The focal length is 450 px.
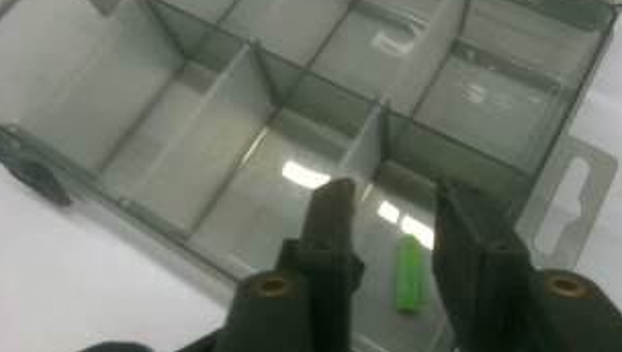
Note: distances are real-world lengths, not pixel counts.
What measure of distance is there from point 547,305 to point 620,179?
4.83 inches

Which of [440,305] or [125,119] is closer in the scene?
[440,305]

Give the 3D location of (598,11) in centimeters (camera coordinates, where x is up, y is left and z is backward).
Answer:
(5.3, -9.2, -13.4)

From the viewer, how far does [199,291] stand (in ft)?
0.538

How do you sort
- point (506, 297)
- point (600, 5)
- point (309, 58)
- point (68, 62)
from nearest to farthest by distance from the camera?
point (506, 297), point (600, 5), point (309, 58), point (68, 62)

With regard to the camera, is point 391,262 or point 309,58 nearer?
point 391,262

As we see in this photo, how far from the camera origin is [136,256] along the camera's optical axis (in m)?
0.173

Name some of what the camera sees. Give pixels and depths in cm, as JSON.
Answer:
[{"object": "green stick", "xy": [410, 273], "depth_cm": 14.7}]

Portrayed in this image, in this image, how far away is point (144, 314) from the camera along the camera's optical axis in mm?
164

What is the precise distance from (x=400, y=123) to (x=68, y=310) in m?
0.136

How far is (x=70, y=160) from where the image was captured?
0.563ft

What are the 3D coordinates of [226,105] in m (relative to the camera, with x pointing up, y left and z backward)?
(0.023, 0.028, -0.152)

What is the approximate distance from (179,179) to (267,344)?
4.03 inches

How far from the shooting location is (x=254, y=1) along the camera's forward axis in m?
0.205

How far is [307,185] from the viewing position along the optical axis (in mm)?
170

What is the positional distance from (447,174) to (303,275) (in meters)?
0.093

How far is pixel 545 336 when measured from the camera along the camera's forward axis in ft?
0.191

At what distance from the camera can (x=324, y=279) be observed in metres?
0.069
